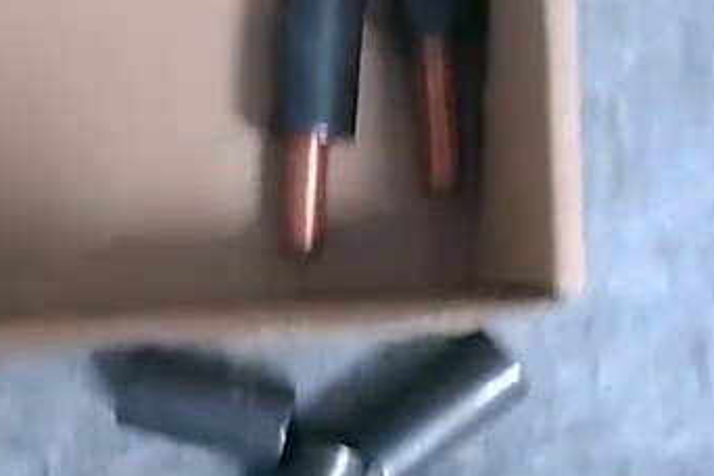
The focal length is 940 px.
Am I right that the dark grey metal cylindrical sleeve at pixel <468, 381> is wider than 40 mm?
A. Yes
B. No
B
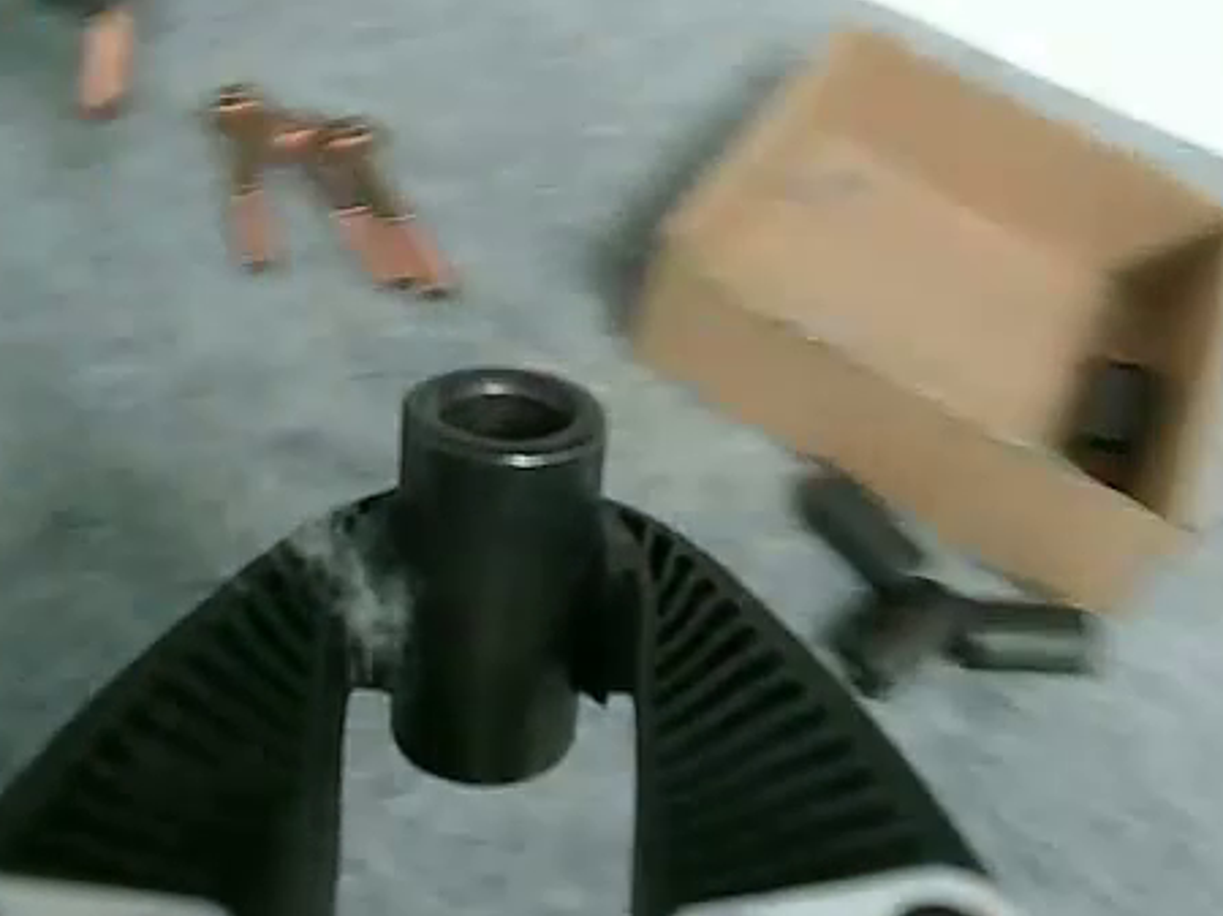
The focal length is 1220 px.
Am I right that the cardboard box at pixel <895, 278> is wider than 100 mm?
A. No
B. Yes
B
